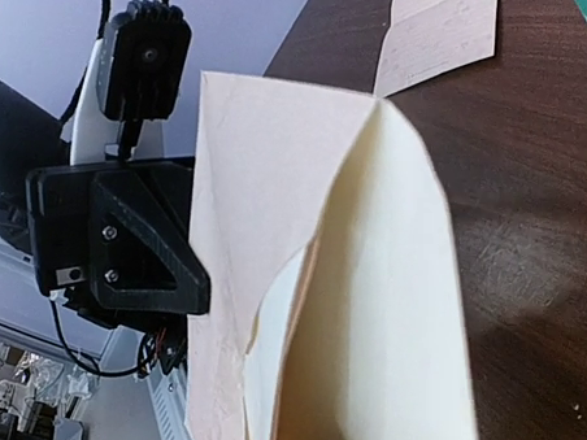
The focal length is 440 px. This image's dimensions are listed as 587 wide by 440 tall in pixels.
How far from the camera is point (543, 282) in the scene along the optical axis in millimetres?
211

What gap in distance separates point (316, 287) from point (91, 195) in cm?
13.9

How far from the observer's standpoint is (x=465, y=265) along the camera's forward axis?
259 millimetres

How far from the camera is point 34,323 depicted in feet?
2.32

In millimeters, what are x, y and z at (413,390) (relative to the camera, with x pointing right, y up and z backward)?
(21, -29, -70)

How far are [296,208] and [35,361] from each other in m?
1.15

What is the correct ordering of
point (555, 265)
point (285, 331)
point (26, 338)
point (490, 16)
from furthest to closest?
point (26, 338), point (490, 16), point (555, 265), point (285, 331)

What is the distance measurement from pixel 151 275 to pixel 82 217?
0.143ft

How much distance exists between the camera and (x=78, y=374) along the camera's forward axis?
0.75 meters

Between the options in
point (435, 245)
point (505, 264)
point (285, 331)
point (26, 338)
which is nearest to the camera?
point (435, 245)

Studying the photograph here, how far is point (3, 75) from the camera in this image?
56.4 cm

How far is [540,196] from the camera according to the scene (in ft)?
0.76

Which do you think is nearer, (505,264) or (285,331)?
(285,331)

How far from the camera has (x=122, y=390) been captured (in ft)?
2.05

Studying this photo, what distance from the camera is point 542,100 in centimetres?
25.4

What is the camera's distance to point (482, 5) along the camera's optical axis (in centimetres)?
33.0

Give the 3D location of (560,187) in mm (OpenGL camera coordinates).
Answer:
(155, 19, -224)

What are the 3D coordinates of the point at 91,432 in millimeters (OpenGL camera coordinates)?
(-357, -383, -668)

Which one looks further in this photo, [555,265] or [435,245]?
[555,265]

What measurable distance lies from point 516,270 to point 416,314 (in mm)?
192

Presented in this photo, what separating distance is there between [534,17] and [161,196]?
0.981 feet

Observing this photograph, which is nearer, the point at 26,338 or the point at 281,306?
the point at 281,306
